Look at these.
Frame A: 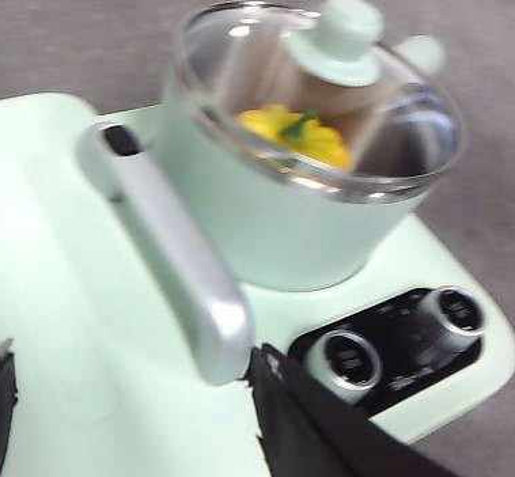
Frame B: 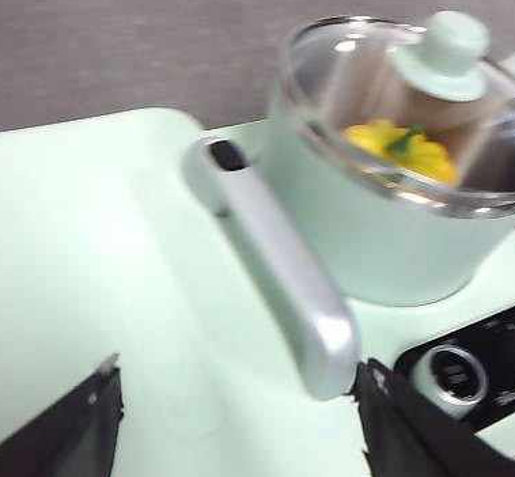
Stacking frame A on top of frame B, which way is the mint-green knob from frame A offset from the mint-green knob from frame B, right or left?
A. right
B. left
B. left
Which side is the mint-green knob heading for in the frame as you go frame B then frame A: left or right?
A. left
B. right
A. left
